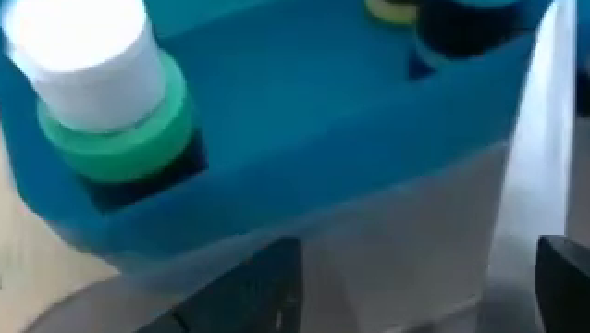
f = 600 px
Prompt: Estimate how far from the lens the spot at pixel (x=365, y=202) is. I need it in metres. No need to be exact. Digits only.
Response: 0.19

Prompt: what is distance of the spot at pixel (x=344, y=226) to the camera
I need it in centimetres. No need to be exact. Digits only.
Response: 19

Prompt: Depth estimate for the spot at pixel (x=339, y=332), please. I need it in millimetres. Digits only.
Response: 171

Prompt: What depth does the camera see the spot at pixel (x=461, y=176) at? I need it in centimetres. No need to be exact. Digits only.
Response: 19

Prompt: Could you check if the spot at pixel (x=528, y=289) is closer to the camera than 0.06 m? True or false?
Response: False.

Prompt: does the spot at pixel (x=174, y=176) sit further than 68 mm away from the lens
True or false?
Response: True.

